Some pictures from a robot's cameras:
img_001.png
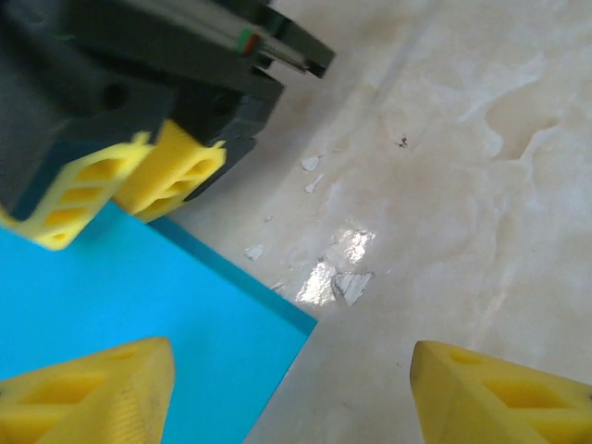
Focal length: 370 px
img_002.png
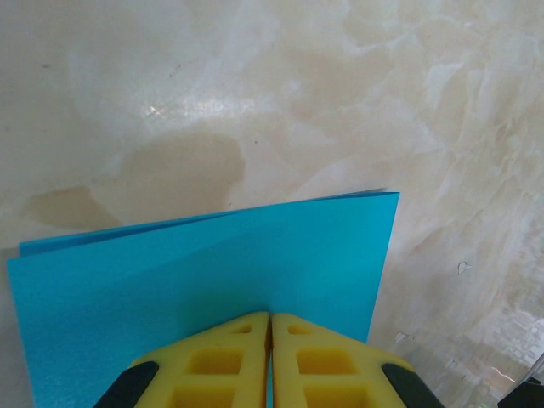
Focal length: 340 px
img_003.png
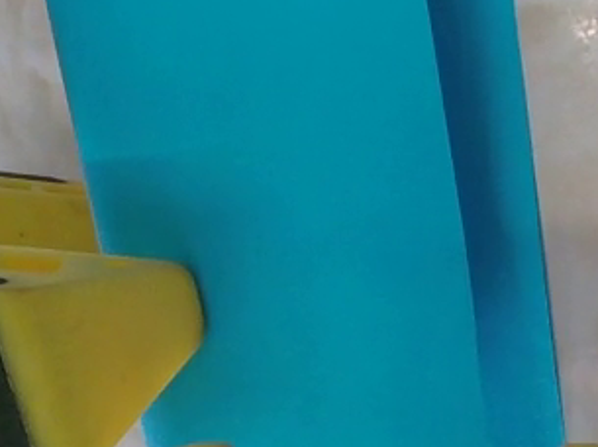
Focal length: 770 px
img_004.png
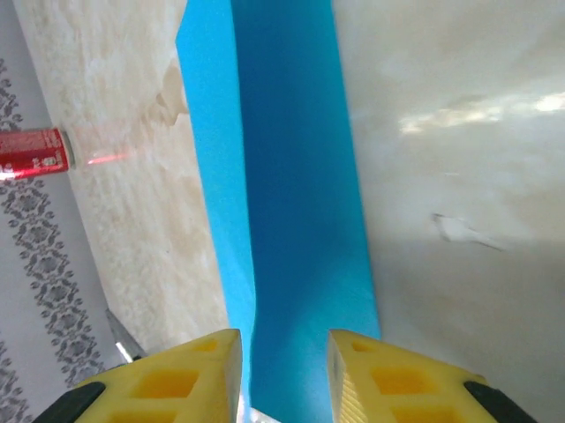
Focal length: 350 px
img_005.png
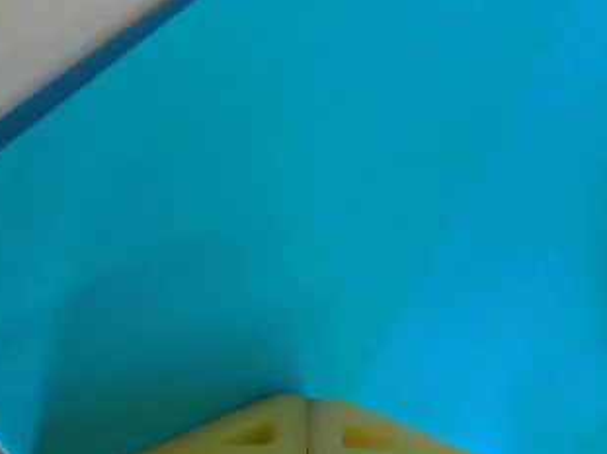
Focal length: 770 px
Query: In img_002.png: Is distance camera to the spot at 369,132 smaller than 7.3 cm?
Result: nope
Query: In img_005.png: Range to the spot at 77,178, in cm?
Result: 6.1
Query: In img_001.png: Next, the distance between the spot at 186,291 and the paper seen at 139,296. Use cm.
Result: 1.6
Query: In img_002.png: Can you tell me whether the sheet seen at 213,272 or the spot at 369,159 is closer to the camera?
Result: sheet seen at 213,272
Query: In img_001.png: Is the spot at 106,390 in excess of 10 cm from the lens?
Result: nope
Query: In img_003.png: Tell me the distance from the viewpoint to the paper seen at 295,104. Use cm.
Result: 12.8
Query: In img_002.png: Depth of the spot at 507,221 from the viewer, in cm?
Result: 18.8
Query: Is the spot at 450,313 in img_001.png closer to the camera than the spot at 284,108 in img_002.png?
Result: nope
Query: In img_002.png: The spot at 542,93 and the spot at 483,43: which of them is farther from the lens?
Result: spot at 542,93
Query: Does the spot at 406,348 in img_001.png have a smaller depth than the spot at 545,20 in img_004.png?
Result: nope
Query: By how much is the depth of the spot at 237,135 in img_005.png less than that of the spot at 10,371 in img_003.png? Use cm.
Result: 4.3
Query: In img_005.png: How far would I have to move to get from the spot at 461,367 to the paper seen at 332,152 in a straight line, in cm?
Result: 4.3
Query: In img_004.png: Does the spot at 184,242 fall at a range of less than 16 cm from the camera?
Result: nope
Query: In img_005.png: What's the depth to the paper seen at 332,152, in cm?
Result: 8.4
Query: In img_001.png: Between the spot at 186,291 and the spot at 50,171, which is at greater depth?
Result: spot at 186,291
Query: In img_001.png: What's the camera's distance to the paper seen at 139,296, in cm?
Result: 12.1
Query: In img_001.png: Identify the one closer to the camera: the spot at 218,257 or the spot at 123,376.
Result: spot at 123,376
